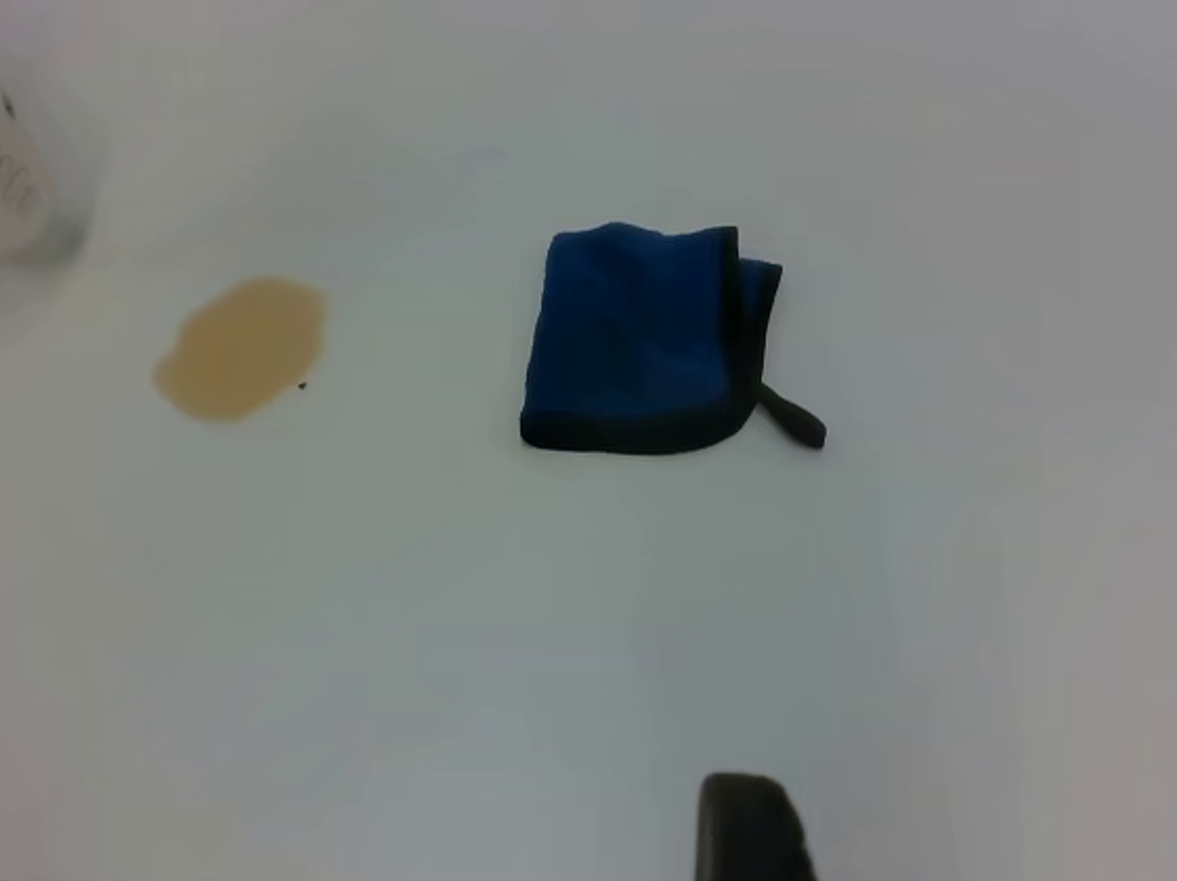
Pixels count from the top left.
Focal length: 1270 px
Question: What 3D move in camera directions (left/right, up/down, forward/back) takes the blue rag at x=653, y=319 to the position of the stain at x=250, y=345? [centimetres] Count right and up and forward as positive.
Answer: [-19.3, -0.8, 2.7]

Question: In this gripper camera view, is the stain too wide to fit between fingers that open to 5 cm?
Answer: yes

